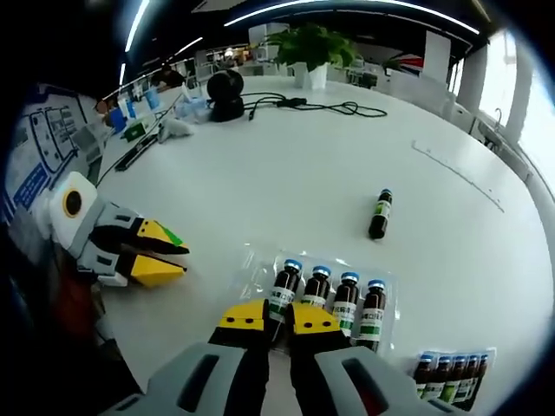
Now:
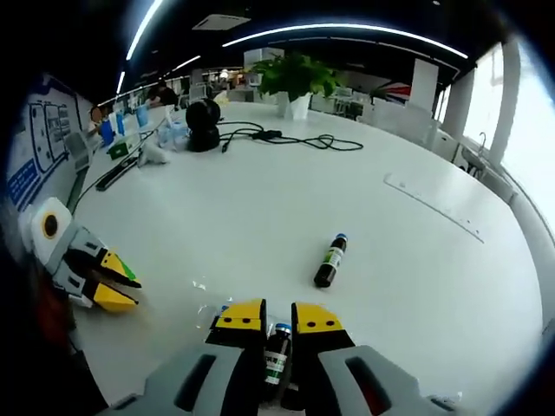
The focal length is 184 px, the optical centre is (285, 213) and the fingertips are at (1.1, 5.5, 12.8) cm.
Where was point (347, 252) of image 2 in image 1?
[393, 206]
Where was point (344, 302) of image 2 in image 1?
[396, 252]
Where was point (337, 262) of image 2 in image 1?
[387, 214]
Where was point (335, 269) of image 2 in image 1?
[386, 220]
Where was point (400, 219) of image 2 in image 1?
[431, 181]
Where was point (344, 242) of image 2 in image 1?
[390, 196]
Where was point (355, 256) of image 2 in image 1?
[400, 210]
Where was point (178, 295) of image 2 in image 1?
[228, 258]
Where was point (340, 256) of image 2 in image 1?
[389, 208]
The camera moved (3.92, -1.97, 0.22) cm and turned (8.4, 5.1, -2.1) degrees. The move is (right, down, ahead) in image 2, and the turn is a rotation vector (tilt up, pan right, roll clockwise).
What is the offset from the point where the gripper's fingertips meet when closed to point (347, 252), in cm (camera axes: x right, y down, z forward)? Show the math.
Match in image 1: (393, 206)
Lens distortion: too large to triangulate
Estimated depth ≈ 21.1 cm
Right of the camera ≈ 7.6 cm
Down from the camera ≈ 4.7 cm
From the fingertips = (right, down, depth) - fingertips = (7.6, 4.7, 21.1) - (1.1, 5.5, 12.8) = (6.5, -0.8, 8.3) cm
Between the fingers? no
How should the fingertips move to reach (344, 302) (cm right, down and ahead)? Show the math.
Match in image 1: (396, 252)
Lens distortion: too large to triangulate
Estimated depth ≈ 16.3 cm
Right of the camera ≈ 6.0 cm
Down from the camera ≈ 8.9 cm
From the fingertips = (right, down, depth) - fingertips = (6.0, 8.9, 16.3) - (1.1, 5.5, 12.8) = (4.9, 3.4, 3.5) cm
Between the fingers? no
